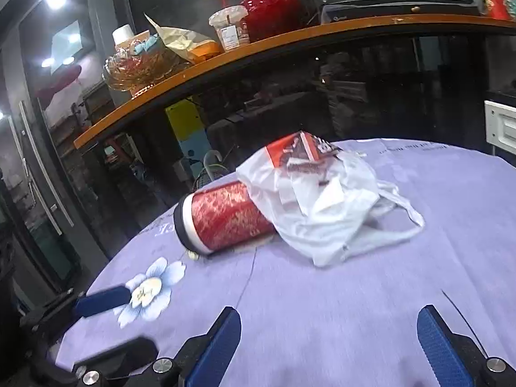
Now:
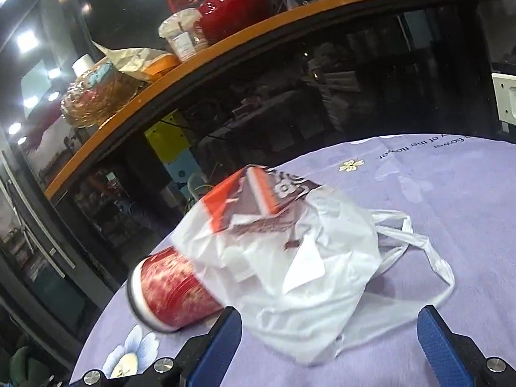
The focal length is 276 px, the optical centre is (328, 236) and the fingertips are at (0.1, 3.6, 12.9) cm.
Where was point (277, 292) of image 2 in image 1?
[308, 212]
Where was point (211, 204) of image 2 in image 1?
[271, 151]
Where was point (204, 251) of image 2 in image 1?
[264, 178]
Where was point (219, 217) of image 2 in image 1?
[278, 159]
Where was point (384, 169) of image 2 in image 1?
[382, 160]
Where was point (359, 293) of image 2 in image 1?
[361, 218]
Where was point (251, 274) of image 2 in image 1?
[292, 199]
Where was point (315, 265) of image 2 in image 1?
[337, 195]
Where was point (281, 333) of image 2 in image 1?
[307, 239]
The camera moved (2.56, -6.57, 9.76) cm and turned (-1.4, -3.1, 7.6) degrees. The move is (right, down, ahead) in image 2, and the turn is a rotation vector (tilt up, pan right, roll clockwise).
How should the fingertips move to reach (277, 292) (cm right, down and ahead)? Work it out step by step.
Match in image 1: (308, 212)
Lens distortion: small
Corrected for the turn = (308, 212) rotated by (1.4, 3.1, -7.6) degrees = (319, 207)
Parallax in y = 207 - 292 = -85 px
Pixels from centre = 207 - 236 = -29 px
Depth = (focal length * move down - pixels from centre * move ahead) / parallax = (276 * (-6.57) - (-29) * 9.76) / (-85) = (-1813.32 - (-283.04)) / (-85) = -1530.28 / (-85) = 18.0 cm
Right of the camera = (x - centre x) * depth / focal length = (277 - 328) * 18.0 / 276 = -3.3 cm
Down from the camera = (y - centre y) * depth / focal length = (292 - 236) * 18.0 / 276 = 3.7 cm
Offset = (right, down, depth) - fingertips = (-3.3, 3.7, 18.0) - (0.1, 3.6, 12.9) = (-3.4, 0.1, 5.1) cm
Between the fingers? no
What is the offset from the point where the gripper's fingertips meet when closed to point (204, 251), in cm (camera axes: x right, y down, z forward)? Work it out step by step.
Match in image 1: (264, 178)
Lens distortion: small
Corrected for the turn = (264, 178) rotated by (1.4, 3.1, -7.6) degrees = (272, 180)
Parallax in y = 180 - 251 = -71 px
Pixels from centre = 180 - 236 = -56 px
Depth = (focal length * move down - pixels from centre * move ahead) / parallax = (276 * (-6.57) - (-56) * 9.76) / (-71) = (-1813.32 - (-546.56)) / (-71) = -1266.76 / (-71) = 17.8 cm
Right of the camera ~ -8.5 cm
Down from the camera ~ 1.0 cm
Offset = (right, down, depth) - fingertips = (-8.5, 1.0, 17.8) - (0.1, 3.6, 12.9) = (-8.6, -2.6, 4.9) cm
Between the fingers? no
